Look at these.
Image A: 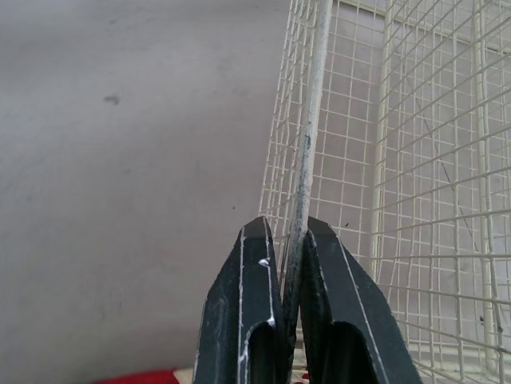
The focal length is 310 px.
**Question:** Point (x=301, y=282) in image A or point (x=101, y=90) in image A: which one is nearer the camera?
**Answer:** point (x=301, y=282) in image A

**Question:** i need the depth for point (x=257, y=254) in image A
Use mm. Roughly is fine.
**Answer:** 69

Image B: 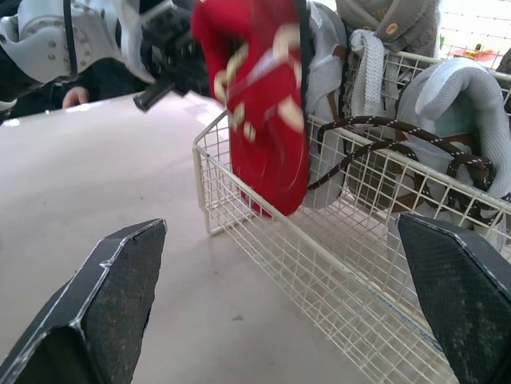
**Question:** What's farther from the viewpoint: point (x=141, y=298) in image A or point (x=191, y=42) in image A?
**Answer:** point (x=191, y=42) in image A

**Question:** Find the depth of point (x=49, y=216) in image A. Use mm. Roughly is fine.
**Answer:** 168

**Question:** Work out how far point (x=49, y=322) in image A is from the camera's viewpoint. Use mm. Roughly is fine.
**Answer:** 159

